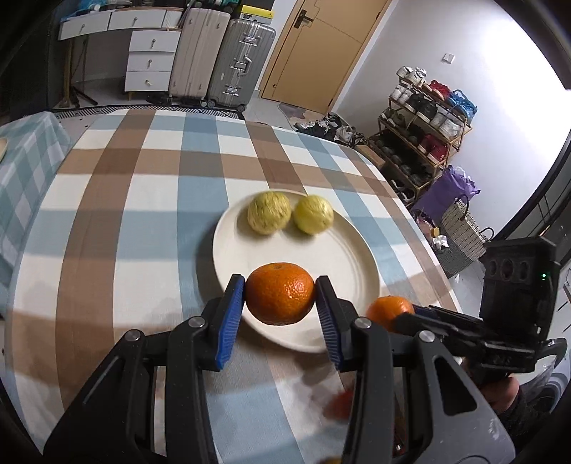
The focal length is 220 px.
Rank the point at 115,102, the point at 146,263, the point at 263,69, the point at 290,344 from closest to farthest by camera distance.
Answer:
1. the point at 290,344
2. the point at 146,263
3. the point at 115,102
4. the point at 263,69

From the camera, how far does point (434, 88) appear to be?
43.42 inches

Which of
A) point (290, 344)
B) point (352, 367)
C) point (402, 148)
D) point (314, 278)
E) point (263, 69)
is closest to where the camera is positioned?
point (352, 367)

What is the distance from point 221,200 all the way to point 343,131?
1.980 m

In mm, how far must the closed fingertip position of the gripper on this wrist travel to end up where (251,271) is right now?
94

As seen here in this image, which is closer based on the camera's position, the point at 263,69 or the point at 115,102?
the point at 115,102

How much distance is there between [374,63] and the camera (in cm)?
182.0

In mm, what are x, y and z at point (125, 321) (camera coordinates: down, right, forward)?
(82, -131, 139)

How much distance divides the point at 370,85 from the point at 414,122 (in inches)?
34.54

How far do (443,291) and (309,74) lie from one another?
2.406 metres

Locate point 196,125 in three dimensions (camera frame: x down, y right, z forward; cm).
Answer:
(-19.0, -16.1, 37.1)

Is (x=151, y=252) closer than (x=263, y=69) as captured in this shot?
Yes

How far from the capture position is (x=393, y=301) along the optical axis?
0.520 feet

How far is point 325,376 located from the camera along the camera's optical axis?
0.172 metres

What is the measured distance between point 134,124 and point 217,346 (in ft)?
1.351

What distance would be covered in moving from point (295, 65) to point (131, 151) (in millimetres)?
2232

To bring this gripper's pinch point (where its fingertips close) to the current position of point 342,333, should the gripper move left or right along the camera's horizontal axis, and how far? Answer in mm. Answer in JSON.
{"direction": "right", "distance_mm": 23}

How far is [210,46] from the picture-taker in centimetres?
107.8

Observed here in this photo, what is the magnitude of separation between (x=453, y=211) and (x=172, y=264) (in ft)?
4.208

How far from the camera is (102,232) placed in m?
0.176

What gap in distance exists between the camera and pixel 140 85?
43.46 inches

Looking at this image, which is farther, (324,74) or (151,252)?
(324,74)

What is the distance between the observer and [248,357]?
163 mm

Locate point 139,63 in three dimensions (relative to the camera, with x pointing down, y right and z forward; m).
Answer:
(-1.094, -0.963, 0.958)

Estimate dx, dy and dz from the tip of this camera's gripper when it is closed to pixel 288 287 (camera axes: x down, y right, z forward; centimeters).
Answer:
(-0.2, 0.4, -2.2)

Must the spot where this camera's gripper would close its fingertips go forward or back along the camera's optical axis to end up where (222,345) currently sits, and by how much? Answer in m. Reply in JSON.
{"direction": "back", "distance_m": 0.061}

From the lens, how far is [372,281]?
0.249 m
